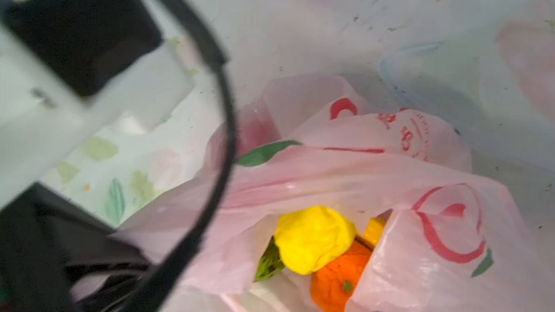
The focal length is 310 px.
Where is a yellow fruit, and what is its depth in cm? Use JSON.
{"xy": [314, 235], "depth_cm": 23.3}
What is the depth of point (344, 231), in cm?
23.9
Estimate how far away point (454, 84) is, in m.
0.330
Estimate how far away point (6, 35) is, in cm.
7.2
